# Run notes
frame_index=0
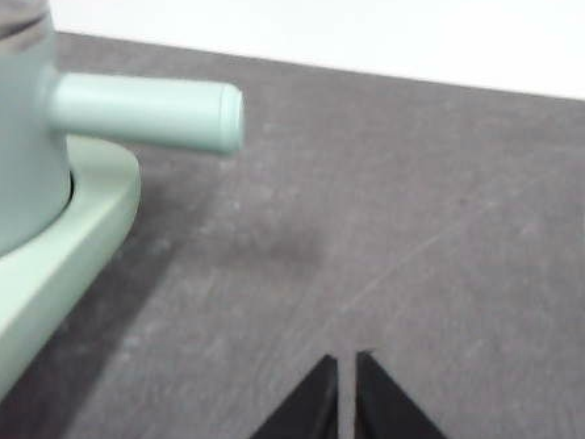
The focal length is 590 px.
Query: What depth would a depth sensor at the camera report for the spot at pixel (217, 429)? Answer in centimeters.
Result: 26.3
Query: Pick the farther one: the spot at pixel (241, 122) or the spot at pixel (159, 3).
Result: spot at pixel (159, 3)
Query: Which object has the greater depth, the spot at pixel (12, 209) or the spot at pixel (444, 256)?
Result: spot at pixel (444, 256)
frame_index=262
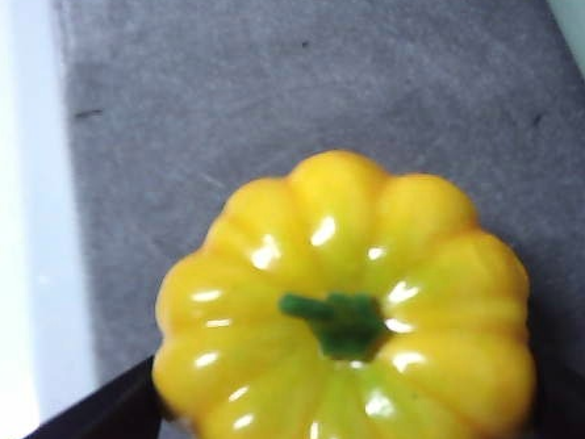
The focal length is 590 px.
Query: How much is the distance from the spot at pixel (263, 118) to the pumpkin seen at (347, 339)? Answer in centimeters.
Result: 10.6
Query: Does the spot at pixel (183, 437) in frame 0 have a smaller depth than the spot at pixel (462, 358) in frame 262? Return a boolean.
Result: False
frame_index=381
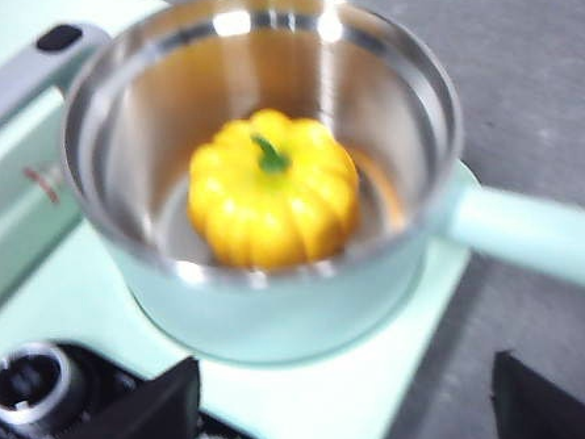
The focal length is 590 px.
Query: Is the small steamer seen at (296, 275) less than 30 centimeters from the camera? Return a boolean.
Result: True
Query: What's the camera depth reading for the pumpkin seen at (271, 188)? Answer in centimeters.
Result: 26.1
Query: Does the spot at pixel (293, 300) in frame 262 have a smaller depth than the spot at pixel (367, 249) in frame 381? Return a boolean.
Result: True
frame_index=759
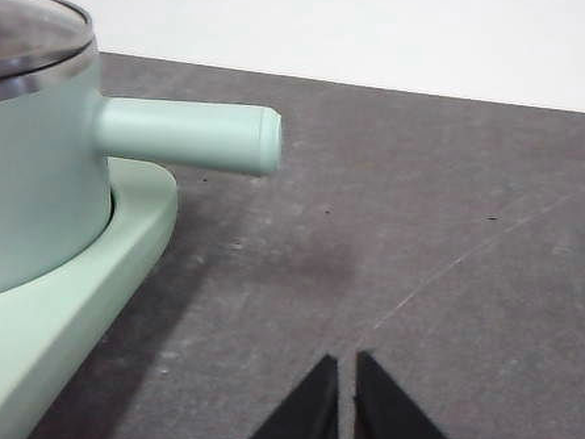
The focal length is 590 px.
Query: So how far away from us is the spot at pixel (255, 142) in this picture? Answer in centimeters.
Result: 26.5
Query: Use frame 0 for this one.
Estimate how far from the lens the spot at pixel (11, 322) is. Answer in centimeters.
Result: 23.4
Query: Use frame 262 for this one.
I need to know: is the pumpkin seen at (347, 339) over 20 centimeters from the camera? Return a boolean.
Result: False
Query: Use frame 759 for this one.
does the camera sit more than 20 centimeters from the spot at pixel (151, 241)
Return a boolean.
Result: True
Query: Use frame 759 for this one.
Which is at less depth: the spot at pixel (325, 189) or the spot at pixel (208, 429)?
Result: spot at pixel (208, 429)
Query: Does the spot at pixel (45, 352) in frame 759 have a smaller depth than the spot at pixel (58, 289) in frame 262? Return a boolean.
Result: False
